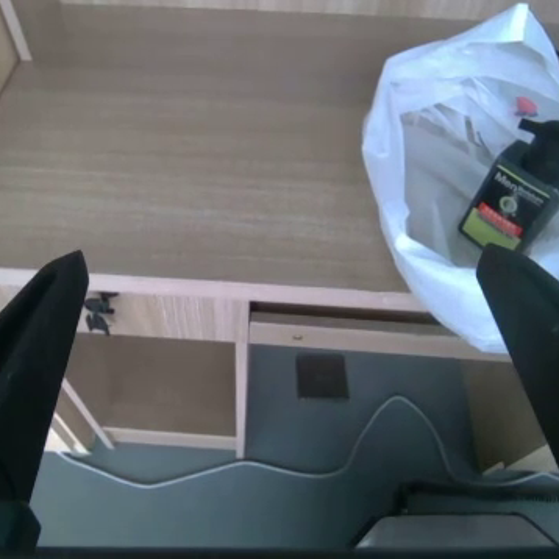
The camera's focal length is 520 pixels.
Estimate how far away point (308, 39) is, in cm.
69.3
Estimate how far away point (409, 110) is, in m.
0.58
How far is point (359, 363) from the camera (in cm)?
119.5
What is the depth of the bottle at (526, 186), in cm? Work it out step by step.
Physical size ≈ 6.0 cm
Endpoints: (494, 165), (558, 207)
Size in the image = √((558 − 494)² + (207 − 165)²) = 77 px
Distance from the camera = focal length × physical size ÷ size in the image = 520 × 6.0 ÷ 77 = 40.5 cm
